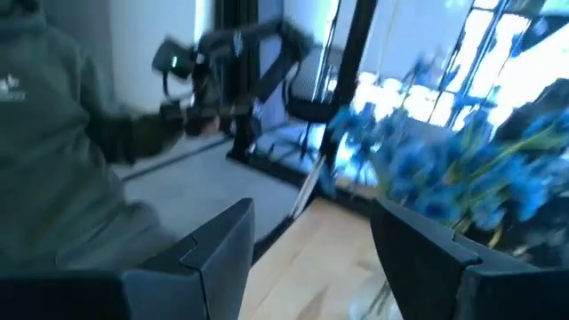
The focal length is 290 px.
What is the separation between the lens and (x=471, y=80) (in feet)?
8.870

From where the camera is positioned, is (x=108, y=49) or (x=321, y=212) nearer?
(x=321, y=212)

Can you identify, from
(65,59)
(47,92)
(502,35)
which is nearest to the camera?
(47,92)

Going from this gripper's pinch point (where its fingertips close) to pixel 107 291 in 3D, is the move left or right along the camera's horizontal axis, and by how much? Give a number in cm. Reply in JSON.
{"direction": "left", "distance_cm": 3.3}

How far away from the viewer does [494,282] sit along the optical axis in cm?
5.0

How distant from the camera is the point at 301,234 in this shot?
585 millimetres

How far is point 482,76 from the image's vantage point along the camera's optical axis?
2.677 meters

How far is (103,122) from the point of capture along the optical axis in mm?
709

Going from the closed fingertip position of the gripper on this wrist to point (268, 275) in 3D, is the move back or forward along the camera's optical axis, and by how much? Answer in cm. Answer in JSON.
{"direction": "forward", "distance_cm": 36.4}

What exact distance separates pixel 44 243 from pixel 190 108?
338mm

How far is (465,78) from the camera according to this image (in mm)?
2726

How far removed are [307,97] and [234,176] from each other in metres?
1.967

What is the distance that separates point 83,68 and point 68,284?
0.826 m

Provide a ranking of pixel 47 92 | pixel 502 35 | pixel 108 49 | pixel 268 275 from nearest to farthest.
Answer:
pixel 268 275 → pixel 47 92 → pixel 502 35 → pixel 108 49

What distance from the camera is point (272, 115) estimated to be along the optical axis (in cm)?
337.3

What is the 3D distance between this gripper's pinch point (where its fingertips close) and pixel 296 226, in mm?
508

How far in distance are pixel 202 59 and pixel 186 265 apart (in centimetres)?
58.4

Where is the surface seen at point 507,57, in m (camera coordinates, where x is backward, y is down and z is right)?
(-2.565, -0.925, 1.947)

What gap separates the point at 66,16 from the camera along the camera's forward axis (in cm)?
255.5

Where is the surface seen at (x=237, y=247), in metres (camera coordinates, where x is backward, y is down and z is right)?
(-0.081, 0.025, -0.015)

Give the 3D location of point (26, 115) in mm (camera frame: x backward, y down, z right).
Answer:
(-522, -83, -483)

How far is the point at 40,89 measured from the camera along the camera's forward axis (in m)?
0.558

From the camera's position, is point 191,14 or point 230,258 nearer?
point 230,258

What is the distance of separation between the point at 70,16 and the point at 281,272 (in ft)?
10.604

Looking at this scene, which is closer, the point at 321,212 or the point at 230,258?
the point at 230,258

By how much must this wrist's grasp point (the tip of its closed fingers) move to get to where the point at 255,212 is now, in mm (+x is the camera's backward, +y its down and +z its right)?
(-514, 93, -85)

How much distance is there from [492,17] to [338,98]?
274.9 cm
